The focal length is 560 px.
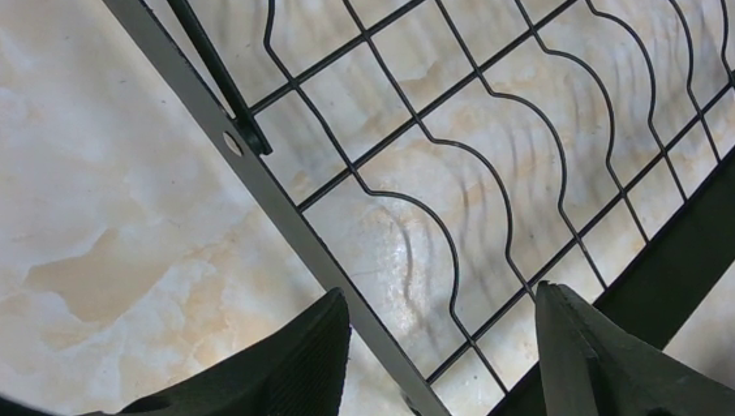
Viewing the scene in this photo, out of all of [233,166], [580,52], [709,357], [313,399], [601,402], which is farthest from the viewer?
[709,357]

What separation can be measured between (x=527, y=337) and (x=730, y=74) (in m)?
0.206

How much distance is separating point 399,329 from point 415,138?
85 mm

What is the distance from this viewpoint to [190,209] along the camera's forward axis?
22.2 cm

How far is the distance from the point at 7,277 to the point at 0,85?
63 mm

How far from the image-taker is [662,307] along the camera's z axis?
22.6 centimetres

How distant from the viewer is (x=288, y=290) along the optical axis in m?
0.234

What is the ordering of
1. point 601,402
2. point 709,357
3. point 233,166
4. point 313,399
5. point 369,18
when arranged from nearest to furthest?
point 601,402 < point 313,399 < point 233,166 < point 369,18 < point 709,357

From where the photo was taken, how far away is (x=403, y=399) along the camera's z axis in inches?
9.95

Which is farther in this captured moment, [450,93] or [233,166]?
[450,93]

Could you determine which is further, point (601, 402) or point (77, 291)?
point (77, 291)

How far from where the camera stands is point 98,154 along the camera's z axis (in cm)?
21.2

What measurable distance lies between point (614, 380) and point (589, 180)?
22.4cm

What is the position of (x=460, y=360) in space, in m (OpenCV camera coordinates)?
(0.044, 0.072, 0.262)

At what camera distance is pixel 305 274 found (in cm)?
23.6

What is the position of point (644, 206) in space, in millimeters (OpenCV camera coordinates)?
(156, -1, 300)

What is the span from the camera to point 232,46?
226 mm

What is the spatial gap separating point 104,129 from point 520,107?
0.177m

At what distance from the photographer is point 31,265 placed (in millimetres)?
206

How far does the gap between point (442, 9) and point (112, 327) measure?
18.7cm

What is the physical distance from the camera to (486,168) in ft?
0.870

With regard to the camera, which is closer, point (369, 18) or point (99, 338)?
point (99, 338)

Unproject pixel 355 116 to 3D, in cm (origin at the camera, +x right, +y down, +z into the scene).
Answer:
(-0.4, -3.8, 24.3)
